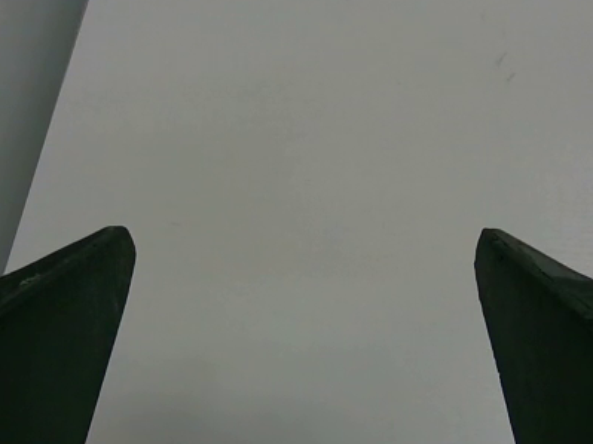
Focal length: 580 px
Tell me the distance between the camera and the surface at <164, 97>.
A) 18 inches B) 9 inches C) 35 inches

A)

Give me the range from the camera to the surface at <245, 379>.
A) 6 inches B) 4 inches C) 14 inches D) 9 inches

C)

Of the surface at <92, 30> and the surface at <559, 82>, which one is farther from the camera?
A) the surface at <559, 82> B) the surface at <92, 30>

B)

